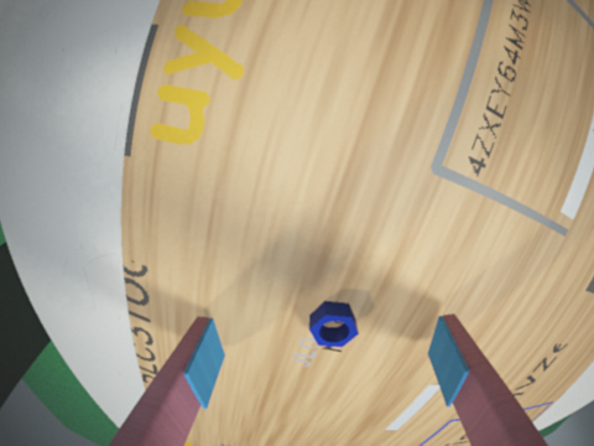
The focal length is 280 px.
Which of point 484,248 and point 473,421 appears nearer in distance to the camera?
point 473,421

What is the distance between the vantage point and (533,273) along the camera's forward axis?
0.07 meters

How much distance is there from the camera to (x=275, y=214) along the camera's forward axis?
70 millimetres

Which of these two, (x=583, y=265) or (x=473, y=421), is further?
(x=583, y=265)

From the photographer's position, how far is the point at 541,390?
10.7 centimetres

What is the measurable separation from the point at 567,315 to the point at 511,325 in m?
0.04

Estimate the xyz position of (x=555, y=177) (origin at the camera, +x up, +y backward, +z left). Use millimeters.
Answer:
(15, -60, -81)

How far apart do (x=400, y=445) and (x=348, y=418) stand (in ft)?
0.20

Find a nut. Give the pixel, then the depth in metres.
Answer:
(333,332), 0.081 metres

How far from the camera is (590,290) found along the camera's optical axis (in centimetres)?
7.6

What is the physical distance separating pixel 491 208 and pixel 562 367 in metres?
0.15

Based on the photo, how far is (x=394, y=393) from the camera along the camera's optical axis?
98 mm

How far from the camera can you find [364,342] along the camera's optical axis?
8.6 centimetres

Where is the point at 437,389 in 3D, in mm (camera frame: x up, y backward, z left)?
(-76, -98, -61)

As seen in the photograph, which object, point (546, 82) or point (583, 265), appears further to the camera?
point (583, 265)

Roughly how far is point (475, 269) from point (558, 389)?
6.96 inches

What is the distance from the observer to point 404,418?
108 millimetres

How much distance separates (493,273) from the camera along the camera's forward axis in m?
0.07
